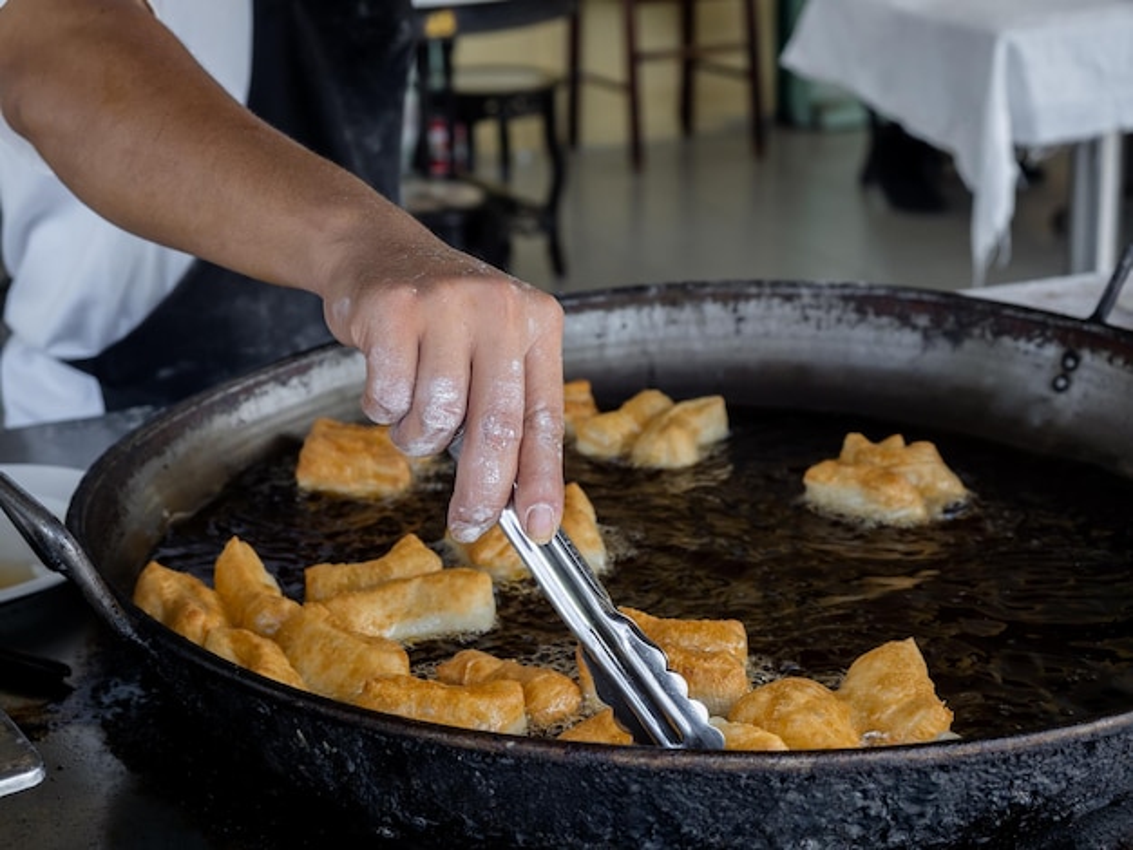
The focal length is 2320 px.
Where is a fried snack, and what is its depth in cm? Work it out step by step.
Position in the image: (449, 702)
Edges: (361, 693), (525, 711)
Span in pixels = √((525 - 361)² + (711 - 693)²) = 165 px
True span ≈ 9.4 cm
Distance from the camera = focal length × true span / span in pixels = 2320 × 9.4 / 165 = 132.2 cm
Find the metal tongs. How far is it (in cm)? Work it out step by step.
Position in the image: (612, 644)
Edges: (453, 442), (692, 746)
Span in pixels = √((692 - 453)² + (746 - 442)²) = 387 px
True span ≈ 20.2 cm
Distance from the camera = focal length × true span / span in pixels = 2320 × 20.2 / 387 = 121.1 cm
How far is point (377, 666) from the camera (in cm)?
137.8
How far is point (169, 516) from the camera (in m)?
1.659
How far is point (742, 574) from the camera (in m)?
1.538
